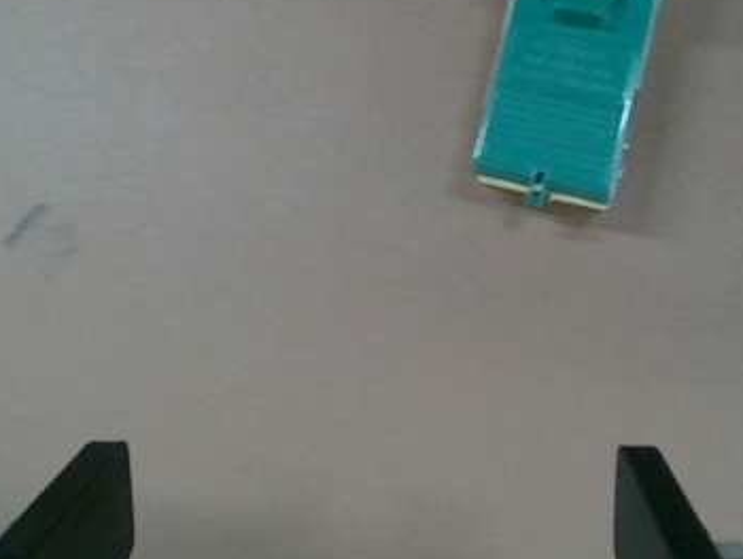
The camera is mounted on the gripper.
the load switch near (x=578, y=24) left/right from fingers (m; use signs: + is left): -0.058
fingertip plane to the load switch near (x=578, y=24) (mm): 100
